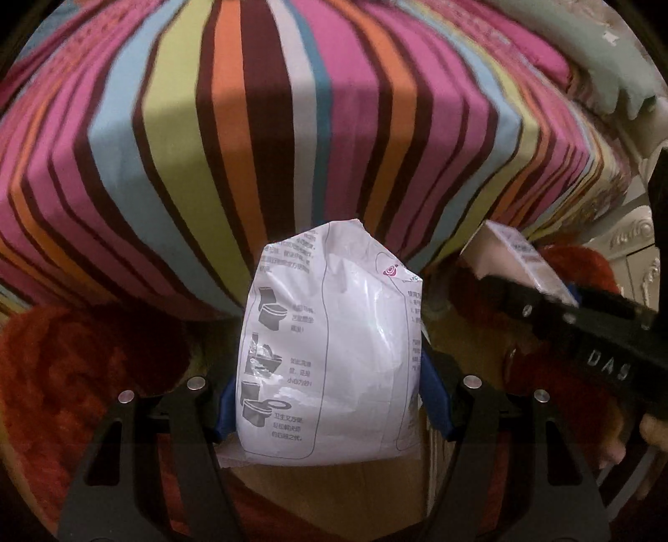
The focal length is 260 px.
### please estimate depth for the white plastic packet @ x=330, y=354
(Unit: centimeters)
About 7.8 cm.

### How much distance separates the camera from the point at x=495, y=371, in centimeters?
Looks like 59.0 cm.

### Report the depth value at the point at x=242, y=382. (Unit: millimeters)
Close to 75 mm.

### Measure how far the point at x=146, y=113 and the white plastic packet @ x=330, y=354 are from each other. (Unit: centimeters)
About 14.3 cm.

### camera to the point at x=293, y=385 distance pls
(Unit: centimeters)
About 7.6 cm.

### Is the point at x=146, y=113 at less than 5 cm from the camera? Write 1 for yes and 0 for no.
0

